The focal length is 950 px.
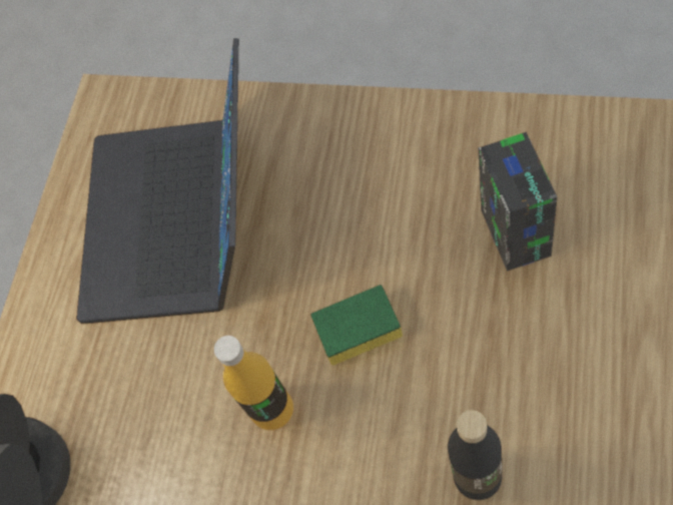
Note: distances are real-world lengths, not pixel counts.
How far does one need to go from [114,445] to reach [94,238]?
32.0 cm

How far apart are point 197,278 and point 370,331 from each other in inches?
10.77

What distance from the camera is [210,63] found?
256.9 cm

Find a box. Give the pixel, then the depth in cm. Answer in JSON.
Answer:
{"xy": [517, 200], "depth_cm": 115.9}

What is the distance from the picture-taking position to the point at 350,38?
253.0 centimetres

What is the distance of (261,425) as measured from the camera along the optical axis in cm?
123.7

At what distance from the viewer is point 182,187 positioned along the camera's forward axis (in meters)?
1.43

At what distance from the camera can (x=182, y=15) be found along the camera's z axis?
2.66m

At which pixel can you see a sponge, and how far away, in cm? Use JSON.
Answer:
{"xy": [357, 325], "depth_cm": 126.2}

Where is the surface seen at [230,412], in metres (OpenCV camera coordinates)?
(-0.142, 0.215, 1.275)

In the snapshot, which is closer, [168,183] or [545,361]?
[545,361]

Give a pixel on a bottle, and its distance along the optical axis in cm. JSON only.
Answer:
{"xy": [253, 385], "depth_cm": 112.0}

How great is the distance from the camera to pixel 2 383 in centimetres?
134.8

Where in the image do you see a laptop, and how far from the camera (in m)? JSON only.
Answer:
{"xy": [161, 218], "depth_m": 1.413}

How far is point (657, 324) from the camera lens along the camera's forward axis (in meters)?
1.24

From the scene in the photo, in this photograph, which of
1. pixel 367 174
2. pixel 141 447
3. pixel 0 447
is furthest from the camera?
pixel 367 174

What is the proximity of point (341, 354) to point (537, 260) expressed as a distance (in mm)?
297

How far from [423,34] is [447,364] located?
1.43 metres

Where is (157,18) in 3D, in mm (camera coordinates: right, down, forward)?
(-506, -662, 2672)

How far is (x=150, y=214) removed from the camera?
141.9 centimetres

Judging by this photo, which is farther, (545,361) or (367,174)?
(367,174)
